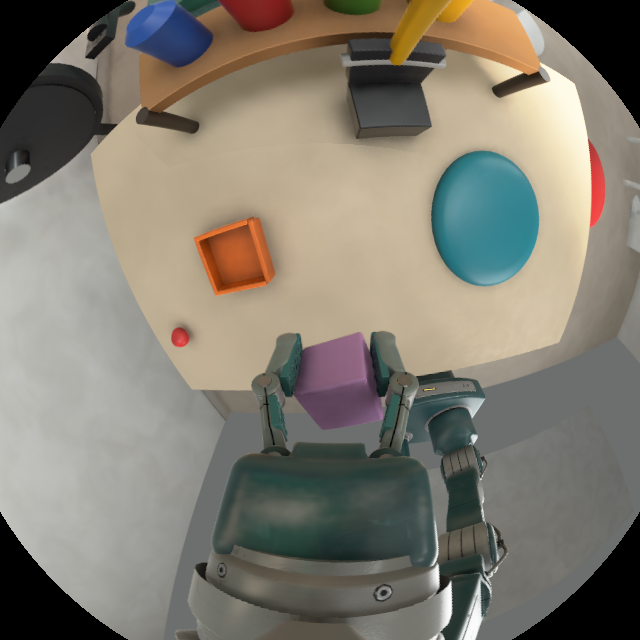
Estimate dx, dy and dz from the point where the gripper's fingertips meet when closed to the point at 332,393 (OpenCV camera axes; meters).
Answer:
(-0.003, 0.015, -0.021)

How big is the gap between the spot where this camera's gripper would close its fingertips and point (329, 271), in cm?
25.2

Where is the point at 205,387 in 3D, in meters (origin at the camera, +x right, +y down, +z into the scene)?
(-0.320, 0.189, 0.553)

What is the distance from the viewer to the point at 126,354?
3.523 ft

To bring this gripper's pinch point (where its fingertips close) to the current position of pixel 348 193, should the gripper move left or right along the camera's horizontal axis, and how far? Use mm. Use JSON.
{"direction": "right", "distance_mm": 32}

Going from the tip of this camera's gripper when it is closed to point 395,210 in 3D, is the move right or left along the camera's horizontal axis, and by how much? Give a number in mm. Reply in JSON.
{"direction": "right", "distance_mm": 102}

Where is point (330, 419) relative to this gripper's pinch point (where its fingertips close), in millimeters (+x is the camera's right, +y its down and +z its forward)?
(-3, 34, -9)

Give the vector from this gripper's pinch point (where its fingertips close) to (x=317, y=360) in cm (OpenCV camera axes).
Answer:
(-1.0, 0.3, -0.4)

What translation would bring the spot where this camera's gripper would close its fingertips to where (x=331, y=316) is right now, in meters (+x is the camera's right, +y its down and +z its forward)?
(0.012, -0.024, 0.278)

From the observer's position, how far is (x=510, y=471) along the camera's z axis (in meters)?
2.208

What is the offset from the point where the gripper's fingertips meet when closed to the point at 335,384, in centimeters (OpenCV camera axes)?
(-0.2, 1.0, -2.3)

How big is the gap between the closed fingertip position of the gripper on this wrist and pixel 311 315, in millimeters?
283

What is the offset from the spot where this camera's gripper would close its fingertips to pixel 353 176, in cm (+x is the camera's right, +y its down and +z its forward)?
(3.9, -21.9, 15.0)

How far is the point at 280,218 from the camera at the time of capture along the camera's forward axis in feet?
1.016

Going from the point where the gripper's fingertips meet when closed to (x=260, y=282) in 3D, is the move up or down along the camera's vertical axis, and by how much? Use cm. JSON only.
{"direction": "up", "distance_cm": 7.6}

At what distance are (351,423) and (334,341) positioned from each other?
0.150 feet

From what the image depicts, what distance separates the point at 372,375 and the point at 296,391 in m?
0.039

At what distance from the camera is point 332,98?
0.666 feet

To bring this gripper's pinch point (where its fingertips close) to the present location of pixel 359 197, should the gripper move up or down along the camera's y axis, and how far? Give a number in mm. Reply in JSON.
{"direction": "up", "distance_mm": 193}

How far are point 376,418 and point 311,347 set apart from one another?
0.053 metres
